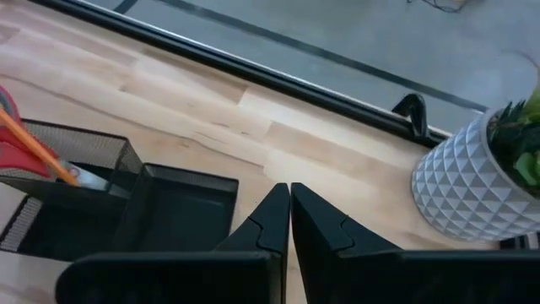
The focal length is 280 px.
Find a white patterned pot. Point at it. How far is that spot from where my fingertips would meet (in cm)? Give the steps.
Where the fingertips would meet: pixel (295, 198), depth ≈ 10.9 cm
White patterned pot: pixel (477, 207), depth ≈ 28.7 cm
Forward = object depth - fingertip depth = 28.7 - 10.9 = 17.8 cm
Right of the fingertips ≈ 20.9 cm
Down from the fingertips ≈ 4.1 cm
Straight-line distance = √(forward² + right² + down²) = √(17.8² + 20.9² + 4.1²) = 27.8 cm
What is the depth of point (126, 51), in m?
0.423
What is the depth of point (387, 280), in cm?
4.1
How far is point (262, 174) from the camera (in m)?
0.360
